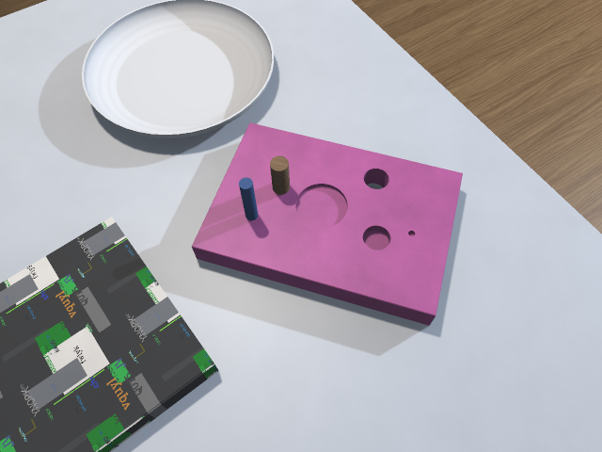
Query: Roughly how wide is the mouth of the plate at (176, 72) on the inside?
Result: about 6.9 inches
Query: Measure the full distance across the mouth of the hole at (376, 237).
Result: about 0.8 inches
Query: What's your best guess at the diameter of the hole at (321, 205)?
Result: about 1.6 inches
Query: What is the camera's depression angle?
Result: about 60 deg
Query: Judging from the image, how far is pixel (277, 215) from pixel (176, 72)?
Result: about 8.0 inches
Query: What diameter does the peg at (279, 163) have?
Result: about 0.5 inches
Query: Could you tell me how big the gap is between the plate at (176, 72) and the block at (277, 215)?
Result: about 0.6 inches
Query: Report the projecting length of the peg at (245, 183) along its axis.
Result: about 1.7 inches
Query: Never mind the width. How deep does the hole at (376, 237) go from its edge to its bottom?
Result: about 0.3 inches
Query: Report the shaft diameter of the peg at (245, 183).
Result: about 0.4 inches
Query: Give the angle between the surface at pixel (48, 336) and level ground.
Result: about 0 deg
